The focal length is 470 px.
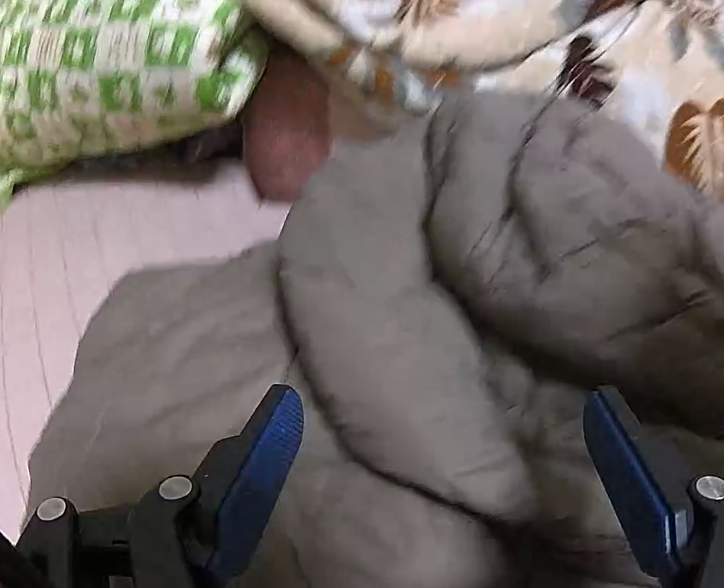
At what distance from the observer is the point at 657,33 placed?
0.350 meters

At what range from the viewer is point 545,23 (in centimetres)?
35.1

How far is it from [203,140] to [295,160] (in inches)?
4.47

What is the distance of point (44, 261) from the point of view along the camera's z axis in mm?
345

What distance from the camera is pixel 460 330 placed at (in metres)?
0.160

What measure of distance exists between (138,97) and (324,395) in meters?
0.309

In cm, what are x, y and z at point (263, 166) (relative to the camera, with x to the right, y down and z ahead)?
(-10.1, -12.5, 45.5)

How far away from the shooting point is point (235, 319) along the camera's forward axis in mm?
203

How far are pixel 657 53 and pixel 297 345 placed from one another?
0.436 meters

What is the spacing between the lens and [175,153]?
0.464 m

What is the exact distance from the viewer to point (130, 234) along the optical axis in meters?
0.375

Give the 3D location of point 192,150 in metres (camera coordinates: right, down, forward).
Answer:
(-0.186, -0.148, 0.466)

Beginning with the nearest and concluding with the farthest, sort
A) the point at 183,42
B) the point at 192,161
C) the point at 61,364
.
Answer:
the point at 61,364
the point at 183,42
the point at 192,161

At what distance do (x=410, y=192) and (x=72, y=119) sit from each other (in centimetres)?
33.9

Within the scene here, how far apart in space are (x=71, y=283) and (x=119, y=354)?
18.6 centimetres

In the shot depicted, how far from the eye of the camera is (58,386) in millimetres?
250

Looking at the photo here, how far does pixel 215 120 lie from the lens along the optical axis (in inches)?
14.15

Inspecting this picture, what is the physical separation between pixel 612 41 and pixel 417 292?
367 mm

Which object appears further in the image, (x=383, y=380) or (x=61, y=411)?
(x=61, y=411)

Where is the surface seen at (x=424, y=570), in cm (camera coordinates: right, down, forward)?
(1.4, 7.7, 11.4)

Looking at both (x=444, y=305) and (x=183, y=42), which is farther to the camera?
(x=183, y=42)

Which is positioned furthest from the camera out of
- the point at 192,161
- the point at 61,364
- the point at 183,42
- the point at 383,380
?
the point at 192,161
